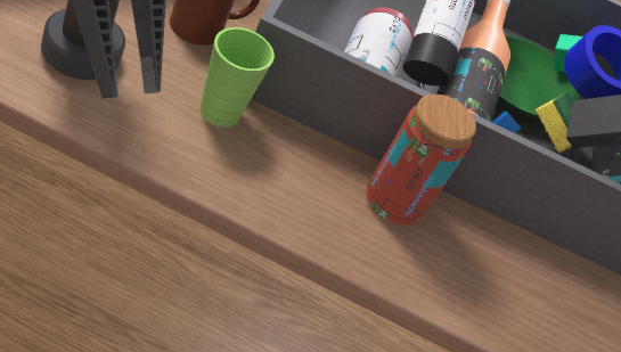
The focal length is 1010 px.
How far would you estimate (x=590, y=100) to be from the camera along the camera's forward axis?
1254mm

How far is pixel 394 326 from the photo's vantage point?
207.5 centimetres

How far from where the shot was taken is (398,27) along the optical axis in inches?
50.97

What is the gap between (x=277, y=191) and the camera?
1.151m

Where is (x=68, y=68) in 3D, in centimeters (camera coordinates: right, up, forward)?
(-27.4, 12.2, 114.5)

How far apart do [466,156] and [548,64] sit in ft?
1.091

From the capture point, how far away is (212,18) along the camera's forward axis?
123.8cm

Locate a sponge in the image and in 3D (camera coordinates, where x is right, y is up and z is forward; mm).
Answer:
[556,120], at (312, 71, 1270)

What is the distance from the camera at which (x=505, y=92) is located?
55.32 inches

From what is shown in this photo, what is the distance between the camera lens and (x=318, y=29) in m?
1.364

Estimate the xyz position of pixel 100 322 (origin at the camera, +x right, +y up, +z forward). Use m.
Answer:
(-0.383, -0.268, 1.855)

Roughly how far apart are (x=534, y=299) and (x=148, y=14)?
1.912ft

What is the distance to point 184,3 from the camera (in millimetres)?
1232

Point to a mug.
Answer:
[207,3]
